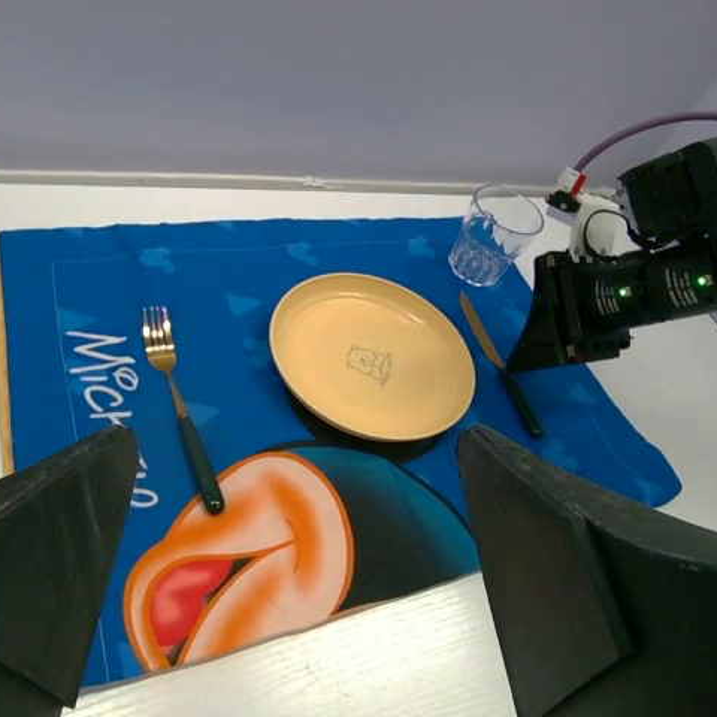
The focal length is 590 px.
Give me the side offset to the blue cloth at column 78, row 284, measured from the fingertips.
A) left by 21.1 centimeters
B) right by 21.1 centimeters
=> A)
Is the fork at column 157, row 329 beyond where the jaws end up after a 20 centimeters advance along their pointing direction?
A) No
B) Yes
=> B)
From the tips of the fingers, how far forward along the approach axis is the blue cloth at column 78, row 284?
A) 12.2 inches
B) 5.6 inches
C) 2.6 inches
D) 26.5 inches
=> A)
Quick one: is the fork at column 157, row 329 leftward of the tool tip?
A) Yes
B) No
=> A)
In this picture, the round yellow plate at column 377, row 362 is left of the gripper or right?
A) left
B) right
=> B)
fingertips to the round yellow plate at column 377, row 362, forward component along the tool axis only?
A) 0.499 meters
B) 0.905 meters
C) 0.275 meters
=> C)
